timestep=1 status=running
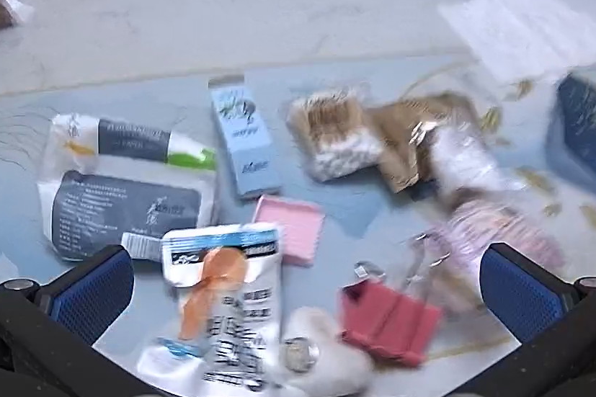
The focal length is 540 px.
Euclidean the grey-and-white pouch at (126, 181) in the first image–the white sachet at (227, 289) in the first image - 3.7 inches
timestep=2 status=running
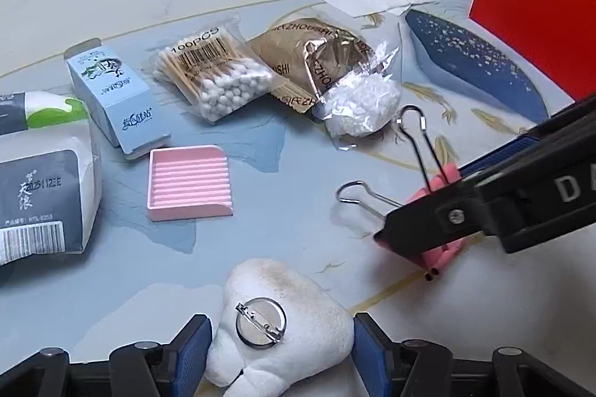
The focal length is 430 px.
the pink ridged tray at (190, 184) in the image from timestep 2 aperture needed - 1.7 inches
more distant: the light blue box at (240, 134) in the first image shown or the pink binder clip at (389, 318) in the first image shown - the light blue box
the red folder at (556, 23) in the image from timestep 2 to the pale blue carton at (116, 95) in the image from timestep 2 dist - 14.9 inches
